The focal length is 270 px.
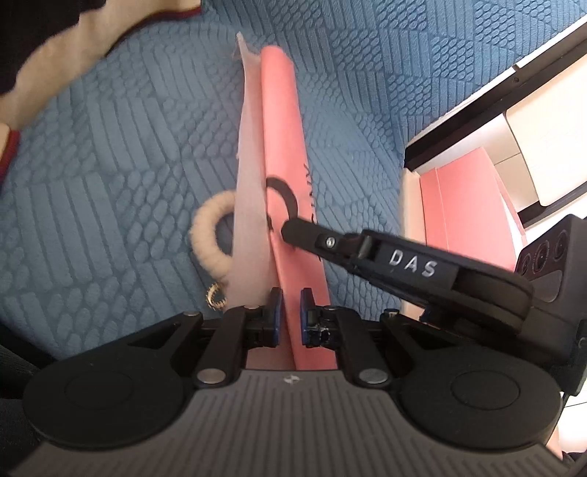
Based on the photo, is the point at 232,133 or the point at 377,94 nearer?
the point at 232,133

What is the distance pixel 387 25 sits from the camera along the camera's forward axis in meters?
0.263

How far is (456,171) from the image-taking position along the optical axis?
0.383 meters

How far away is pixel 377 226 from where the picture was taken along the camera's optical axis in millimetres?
306

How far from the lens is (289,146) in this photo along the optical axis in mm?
221

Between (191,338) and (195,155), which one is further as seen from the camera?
(195,155)

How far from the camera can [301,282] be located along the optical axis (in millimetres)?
190

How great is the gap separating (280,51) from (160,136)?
6.49 inches

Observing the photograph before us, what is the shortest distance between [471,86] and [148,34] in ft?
1.364

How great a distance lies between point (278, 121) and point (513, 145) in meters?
0.809

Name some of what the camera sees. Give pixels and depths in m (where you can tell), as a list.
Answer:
- pink pouch [283,154]: 0.213 m
- cream ring [207,235]

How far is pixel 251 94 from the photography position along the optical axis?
0.783 feet

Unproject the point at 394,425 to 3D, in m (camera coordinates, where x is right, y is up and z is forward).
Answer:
(0.021, -0.037, 0.046)

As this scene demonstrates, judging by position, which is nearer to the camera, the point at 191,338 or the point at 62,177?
the point at 191,338

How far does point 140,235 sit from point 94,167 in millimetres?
60

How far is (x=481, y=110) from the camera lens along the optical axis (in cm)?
32.8

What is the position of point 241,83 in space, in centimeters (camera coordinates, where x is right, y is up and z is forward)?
(-5.5, 17.2, 26.8)

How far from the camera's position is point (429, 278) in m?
0.113
